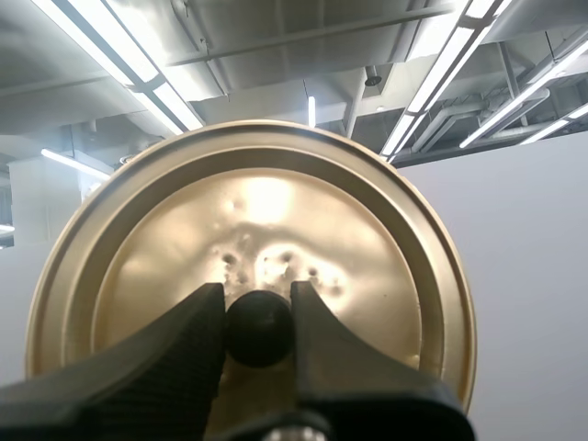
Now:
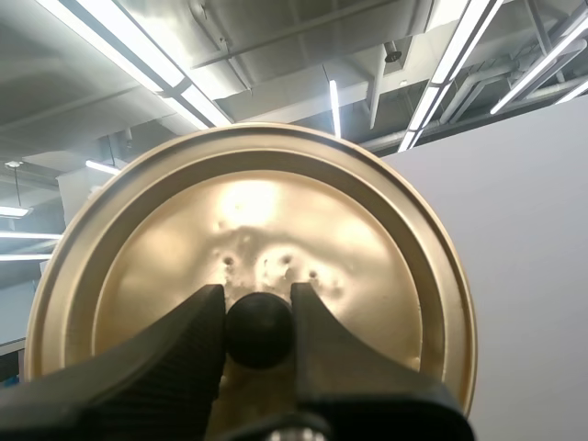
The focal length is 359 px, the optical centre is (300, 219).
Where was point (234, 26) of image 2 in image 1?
[217, 28]
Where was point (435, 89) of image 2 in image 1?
[411, 117]
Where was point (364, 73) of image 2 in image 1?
[343, 94]
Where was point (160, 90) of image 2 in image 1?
[130, 84]
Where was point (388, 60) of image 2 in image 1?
[368, 83]
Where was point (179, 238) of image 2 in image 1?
moved
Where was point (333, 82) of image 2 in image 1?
[312, 98]
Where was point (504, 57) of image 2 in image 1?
[476, 95]
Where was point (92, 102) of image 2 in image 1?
[54, 87]
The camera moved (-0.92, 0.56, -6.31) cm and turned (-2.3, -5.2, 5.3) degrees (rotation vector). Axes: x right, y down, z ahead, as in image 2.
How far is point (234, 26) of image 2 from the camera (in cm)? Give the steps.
Same point in image 1: (217, 28)
Lens distortion: small
Corrected for the turn = (217, 28) rotated by (2.3, 5.2, -5.3) degrees = (231, 20)
Shift in y = 20 − 26 = -6 px, too small to triangulate
Depth by eye ≈ 203.1 cm
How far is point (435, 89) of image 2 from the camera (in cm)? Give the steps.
Same point in image 1: (411, 117)
Lens distortion: small
Corrected for the turn = (411, 117) rotated by (2.3, 5.2, -5.3) degrees = (438, 86)
Shift in x = 438 − 435 = 3 px, too small to triangulate
Depth by eye ≈ 328.4 cm
